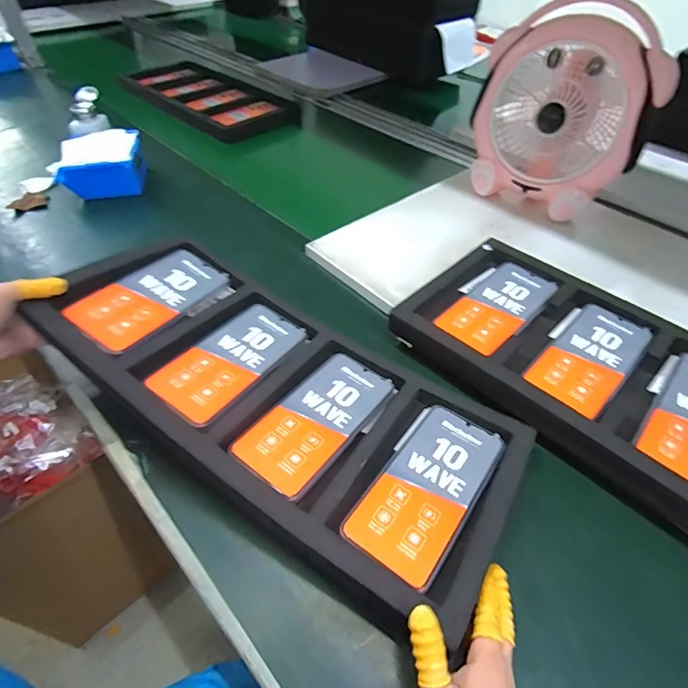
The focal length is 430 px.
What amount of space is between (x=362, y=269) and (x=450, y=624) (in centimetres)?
42.6

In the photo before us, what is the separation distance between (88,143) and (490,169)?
698 mm

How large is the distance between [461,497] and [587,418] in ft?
0.500

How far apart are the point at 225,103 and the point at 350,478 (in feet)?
3.331

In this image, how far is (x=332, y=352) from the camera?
0.487m

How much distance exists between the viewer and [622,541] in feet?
1.268

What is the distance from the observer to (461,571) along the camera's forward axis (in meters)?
0.318

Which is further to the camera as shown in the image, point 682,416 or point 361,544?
point 682,416

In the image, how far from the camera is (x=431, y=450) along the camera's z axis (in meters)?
0.408

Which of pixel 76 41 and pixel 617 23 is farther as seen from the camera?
pixel 76 41

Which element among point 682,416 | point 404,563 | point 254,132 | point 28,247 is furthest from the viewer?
point 254,132

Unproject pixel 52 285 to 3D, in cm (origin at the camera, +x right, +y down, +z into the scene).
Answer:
(-28.1, -5.6, 41.9)

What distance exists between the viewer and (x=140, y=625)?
964 mm

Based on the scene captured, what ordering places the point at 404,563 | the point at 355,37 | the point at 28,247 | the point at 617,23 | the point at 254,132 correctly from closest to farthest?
the point at 404,563 → the point at 617,23 → the point at 28,247 → the point at 254,132 → the point at 355,37

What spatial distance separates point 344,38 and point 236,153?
0.808 metres

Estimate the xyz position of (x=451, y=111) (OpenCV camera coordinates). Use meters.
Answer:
(0.308, -0.666, 1.246)

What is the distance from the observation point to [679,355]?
48.2cm

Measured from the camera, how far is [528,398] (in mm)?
430

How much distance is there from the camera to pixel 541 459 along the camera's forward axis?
1.398 feet

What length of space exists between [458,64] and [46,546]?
4.700 feet

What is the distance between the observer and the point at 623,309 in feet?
1.720

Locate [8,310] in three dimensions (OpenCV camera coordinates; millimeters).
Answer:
(-313, -31, 405)

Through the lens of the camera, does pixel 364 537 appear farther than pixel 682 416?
No
